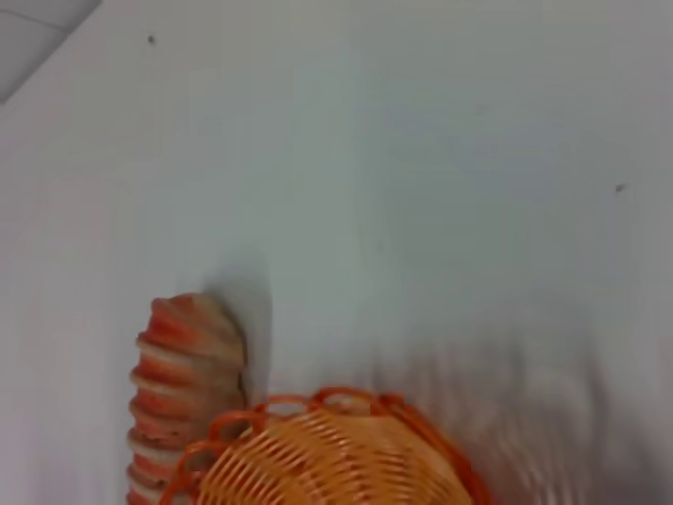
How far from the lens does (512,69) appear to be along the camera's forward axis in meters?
0.221

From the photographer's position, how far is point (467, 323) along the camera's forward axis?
229 mm

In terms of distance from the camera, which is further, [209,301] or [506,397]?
[209,301]

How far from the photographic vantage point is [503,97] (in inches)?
8.80

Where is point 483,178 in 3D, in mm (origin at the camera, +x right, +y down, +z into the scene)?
(50, -27, 227)

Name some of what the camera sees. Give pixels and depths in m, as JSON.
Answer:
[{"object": "basket", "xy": [337, 463], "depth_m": 0.233}, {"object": "bread", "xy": [181, 380], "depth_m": 0.289}]

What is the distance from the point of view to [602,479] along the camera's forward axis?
0.635ft

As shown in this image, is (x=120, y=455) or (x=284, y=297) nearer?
(x=284, y=297)

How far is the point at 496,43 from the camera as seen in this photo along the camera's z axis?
226 mm

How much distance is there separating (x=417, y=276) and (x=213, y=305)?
114 mm

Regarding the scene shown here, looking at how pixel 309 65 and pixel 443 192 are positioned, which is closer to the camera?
pixel 443 192

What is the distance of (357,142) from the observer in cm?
27.1

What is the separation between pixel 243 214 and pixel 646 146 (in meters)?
0.195

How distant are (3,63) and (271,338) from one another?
369 mm

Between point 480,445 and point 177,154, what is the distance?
241mm

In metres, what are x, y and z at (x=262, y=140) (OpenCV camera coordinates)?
(-0.040, -0.056, 0.317)

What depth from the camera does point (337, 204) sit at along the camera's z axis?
27.8 centimetres

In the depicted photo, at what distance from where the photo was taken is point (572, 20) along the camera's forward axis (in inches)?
8.17
